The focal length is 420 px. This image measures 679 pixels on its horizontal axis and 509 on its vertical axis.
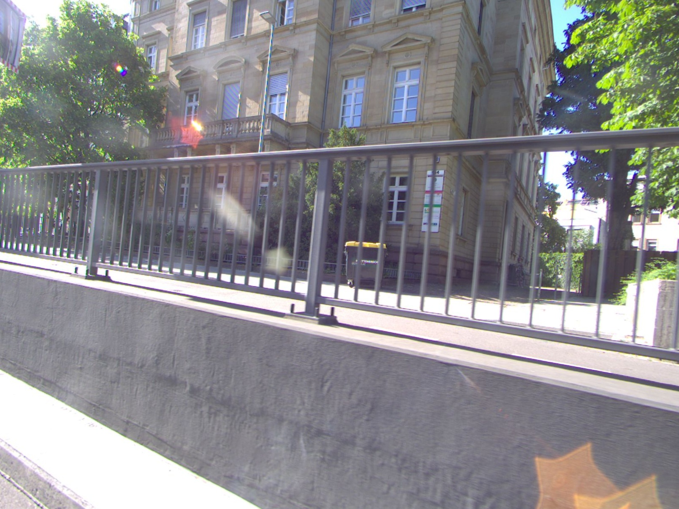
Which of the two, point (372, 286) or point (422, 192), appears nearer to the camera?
point (372, 286)

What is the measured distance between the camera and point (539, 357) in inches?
207

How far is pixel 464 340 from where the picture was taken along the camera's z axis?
236 inches

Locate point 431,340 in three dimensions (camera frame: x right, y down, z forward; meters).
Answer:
(1.26, 1.14, 5.73)

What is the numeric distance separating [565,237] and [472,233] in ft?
105

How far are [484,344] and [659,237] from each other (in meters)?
55.8

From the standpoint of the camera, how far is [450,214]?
56.2 ft

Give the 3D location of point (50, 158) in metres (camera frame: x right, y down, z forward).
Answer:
(-14.41, -4.60, 20.59)

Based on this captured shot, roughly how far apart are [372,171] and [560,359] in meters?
4.21

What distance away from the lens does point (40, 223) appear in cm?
408

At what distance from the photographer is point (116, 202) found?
141 inches

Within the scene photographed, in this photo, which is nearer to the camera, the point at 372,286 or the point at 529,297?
the point at 372,286

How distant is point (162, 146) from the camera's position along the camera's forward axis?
67.4 ft

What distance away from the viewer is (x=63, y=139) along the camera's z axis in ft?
59.5

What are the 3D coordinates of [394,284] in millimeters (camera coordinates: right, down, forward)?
(1826, 973, 14041)

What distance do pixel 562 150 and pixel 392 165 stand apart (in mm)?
817

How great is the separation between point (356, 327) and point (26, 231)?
4.31 metres

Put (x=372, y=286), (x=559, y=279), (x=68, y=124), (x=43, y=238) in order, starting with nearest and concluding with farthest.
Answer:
(x=43, y=238), (x=372, y=286), (x=68, y=124), (x=559, y=279)

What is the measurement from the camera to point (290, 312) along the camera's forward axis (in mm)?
7193

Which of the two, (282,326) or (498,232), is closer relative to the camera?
(282,326)

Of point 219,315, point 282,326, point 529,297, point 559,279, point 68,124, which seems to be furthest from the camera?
point 559,279

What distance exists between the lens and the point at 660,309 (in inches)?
242

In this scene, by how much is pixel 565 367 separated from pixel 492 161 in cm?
385
